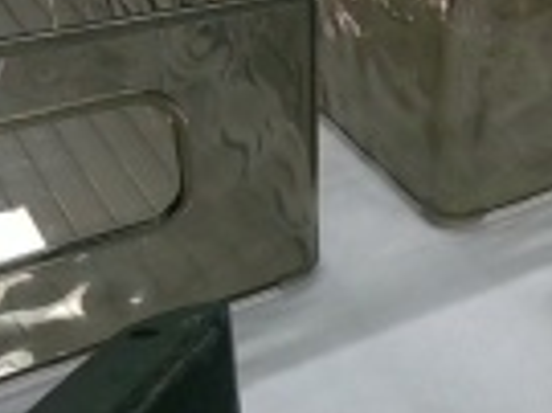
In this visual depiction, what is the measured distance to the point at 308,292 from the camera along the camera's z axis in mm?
226

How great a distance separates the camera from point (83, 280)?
0.198 metres

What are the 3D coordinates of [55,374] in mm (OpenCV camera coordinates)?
(-46, 37, 207)

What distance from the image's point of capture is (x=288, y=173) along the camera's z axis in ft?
0.686

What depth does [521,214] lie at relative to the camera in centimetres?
24.8

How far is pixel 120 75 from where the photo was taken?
17.7 cm

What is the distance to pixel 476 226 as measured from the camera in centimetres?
24.5

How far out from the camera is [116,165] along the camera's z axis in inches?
8.87

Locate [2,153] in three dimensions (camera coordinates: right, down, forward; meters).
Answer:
(-0.058, -0.011, 0.220)

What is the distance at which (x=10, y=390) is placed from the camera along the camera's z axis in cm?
20.4

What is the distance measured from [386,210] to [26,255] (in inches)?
3.95

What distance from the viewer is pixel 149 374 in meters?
0.085

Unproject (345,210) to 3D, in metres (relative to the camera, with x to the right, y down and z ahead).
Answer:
(0.020, 0.001, 0.254)
